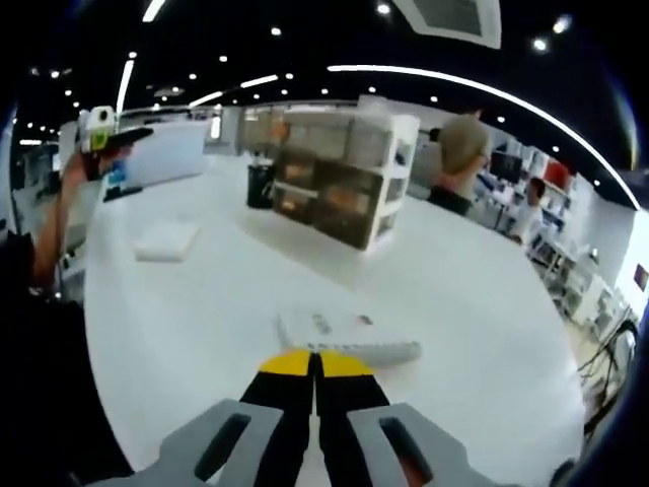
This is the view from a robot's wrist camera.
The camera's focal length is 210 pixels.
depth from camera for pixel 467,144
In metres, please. Approximately 1.170 metres.
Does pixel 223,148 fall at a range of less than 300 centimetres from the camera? no
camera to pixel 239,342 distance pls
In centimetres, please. Estimated at 17.4 centimetres.
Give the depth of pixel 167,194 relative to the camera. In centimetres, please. Roughly 52.8 centimetres.
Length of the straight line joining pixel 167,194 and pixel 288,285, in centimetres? Estimated: 55.2 centimetres.
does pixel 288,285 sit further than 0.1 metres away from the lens yes
